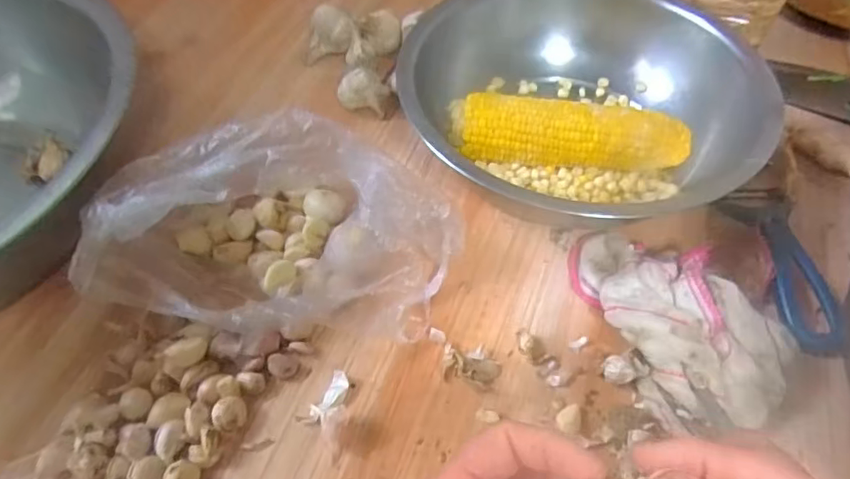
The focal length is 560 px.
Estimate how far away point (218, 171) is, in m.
0.34
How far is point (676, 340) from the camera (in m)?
0.35
